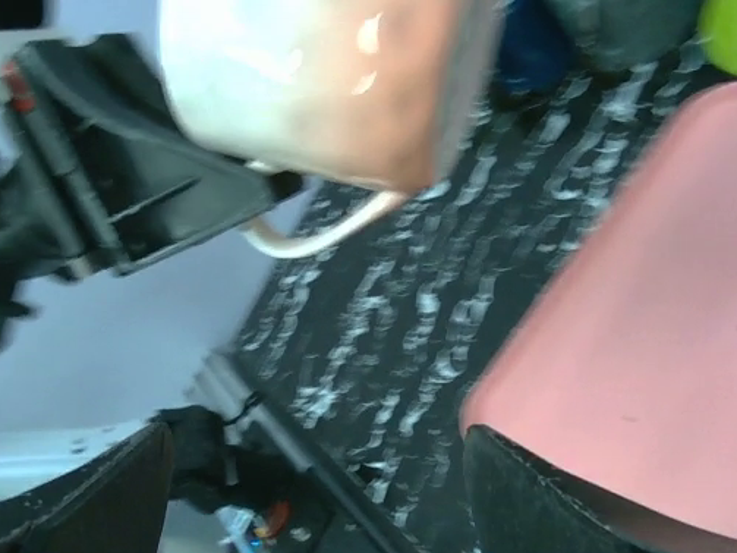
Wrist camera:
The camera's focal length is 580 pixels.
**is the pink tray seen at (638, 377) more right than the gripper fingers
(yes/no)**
yes

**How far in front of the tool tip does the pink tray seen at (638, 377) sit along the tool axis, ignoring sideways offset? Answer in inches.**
5.7

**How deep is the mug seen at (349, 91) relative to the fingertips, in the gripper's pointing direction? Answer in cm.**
7.5

